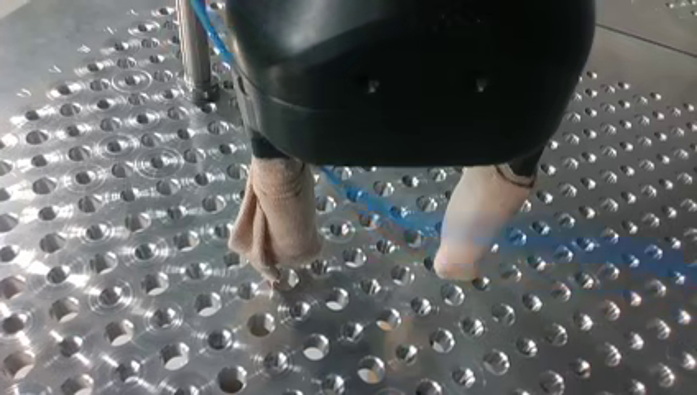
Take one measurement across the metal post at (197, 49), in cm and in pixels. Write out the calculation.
Actual size ≈ 1.2 cm
Endpoints: (181, 53), (207, 48)
Size in pixels = √((207 - 181)² + (53 - 48)²) = 26 px
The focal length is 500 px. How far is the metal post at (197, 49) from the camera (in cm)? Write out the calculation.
Distance = focal length × actual size / size in pixels = 500 × 1.2 / 26 = 23.1 cm
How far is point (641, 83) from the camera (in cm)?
31.2
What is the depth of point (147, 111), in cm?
22.8
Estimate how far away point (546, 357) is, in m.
0.18
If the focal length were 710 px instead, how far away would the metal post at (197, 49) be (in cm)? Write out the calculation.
Distance = focal length × actual size / size in pixels = 710 × 1.2 / 26 = 32.8 cm
